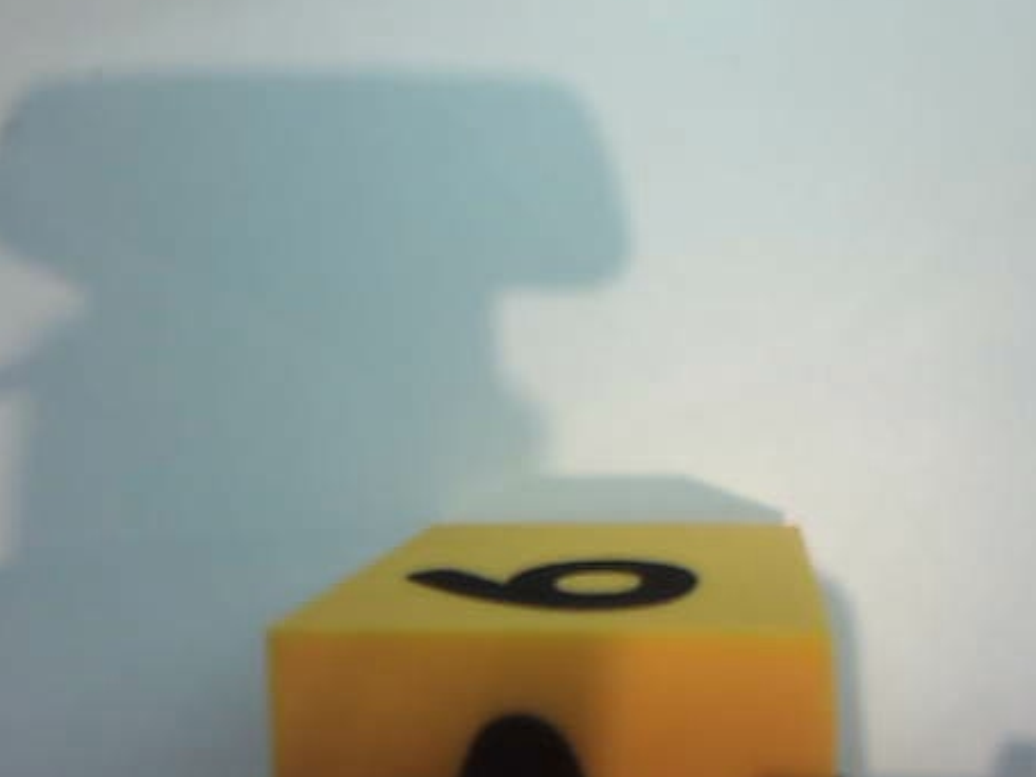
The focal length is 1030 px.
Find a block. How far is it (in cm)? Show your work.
Position in the image: (561, 732)
Endpoints: (274, 735), (834, 735)
Span in the image = 834 - 274 = 560 px
Real span ≈ 4.7 cm
Distance from the camera = focal length * real span / span in the image = 1030 * 4.7 / 560 = 8.6 cm
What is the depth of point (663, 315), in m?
0.14
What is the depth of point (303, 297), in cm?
14.3
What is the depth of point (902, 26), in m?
0.14
